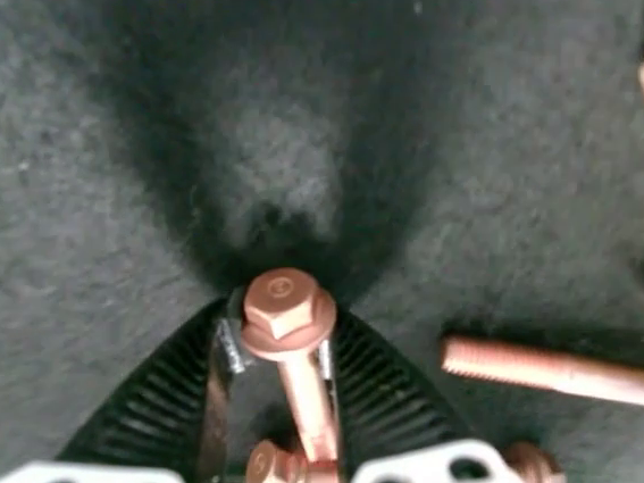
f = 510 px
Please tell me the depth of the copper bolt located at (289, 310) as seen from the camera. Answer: 11 cm
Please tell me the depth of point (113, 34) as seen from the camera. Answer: 11 cm
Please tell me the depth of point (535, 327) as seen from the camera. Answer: 13 cm
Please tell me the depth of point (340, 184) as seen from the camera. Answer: 12 cm
